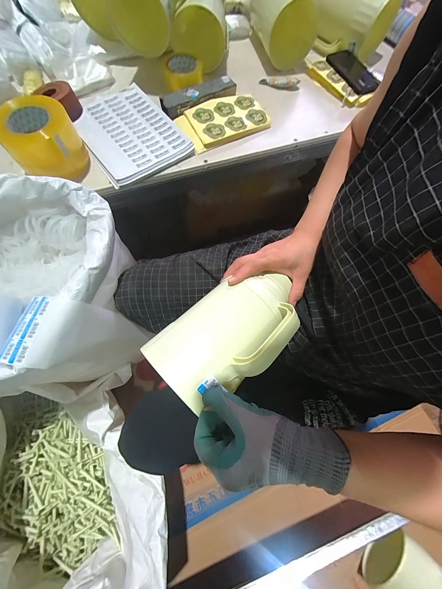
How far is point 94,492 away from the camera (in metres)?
0.657

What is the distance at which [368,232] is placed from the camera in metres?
0.236

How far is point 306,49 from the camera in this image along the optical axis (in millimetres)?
628

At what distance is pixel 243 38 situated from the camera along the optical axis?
27.25 inches

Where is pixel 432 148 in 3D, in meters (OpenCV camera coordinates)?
(0.168, -0.117, 0.179)

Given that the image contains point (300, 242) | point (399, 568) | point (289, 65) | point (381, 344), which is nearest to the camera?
point (381, 344)

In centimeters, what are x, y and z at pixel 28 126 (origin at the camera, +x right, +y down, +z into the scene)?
(-41.5, -36.3, 48.6)

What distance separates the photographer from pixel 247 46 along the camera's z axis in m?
0.681

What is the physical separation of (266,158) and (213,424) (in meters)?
0.615

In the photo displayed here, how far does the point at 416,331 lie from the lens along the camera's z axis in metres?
0.206

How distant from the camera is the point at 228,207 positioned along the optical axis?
2.894ft

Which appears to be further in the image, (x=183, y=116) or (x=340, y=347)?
(x=183, y=116)

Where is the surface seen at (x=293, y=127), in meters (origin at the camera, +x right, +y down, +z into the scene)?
(0.198, -0.455, 0.615)

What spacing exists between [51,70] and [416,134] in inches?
34.40

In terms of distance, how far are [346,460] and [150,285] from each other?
15.07 inches

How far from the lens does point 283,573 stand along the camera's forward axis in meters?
0.458

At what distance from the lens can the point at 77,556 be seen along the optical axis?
66.1cm

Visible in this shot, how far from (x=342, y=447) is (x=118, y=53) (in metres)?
0.983

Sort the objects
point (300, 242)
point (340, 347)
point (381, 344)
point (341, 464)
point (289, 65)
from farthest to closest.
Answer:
1. point (289, 65)
2. point (300, 242)
3. point (340, 347)
4. point (381, 344)
5. point (341, 464)

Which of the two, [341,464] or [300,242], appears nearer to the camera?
[341,464]

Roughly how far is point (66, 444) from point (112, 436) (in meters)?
0.265

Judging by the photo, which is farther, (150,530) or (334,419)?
(150,530)

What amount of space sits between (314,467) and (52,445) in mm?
807
